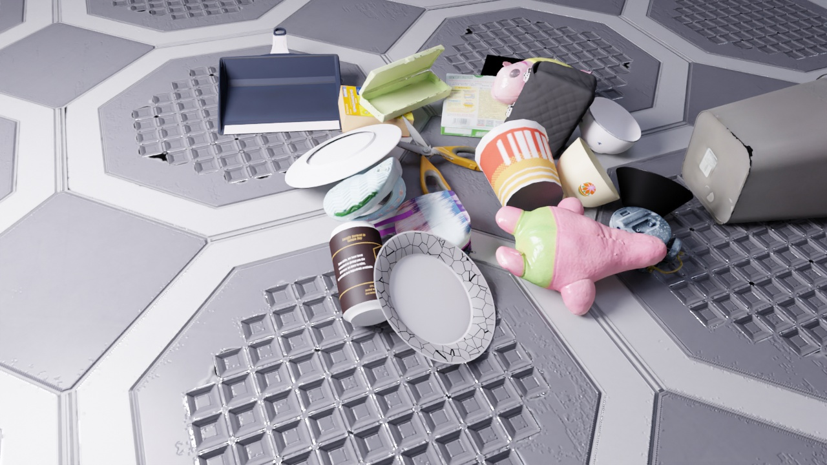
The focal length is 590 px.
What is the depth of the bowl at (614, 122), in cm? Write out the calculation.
Edge pixels: (584, 115), (633, 145)
True size ≈ 10.5 cm
Size in pixels = √((633 - 584)² + (145 - 115)²) = 57 px
Distance from the camera = focal length × true size / size in pixels = 590 × 10.5 / 57 = 108.7 cm
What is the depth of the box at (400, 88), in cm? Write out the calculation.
Edge pixels: (361, 104), (443, 47)
True size ≈ 18.6 cm
Size in pixels = √((443 - 361)² + (104 - 47)²) = 100 px
Distance from the camera = focal length × true size / size in pixels = 590 × 18.6 / 100 = 109.7 cm
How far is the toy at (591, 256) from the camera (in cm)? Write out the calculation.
Edge pixels: (495, 215), (666, 253)
True size ≈ 24.8 cm
Size in pixels = √((666 - 495)² + (253 - 215)²) = 175 px
Distance from the camera = focal length × true size / size in pixels = 590 × 24.8 / 175 = 83.6 cm
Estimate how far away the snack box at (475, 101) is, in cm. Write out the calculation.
Edge pixels: (442, 106), (509, 106)
True size ≈ 13.1 cm
Size in pixels = 509 - 442 = 67 px
Distance from the camera = focal length × true size / size in pixels = 590 × 13.1 / 67 = 115.4 cm
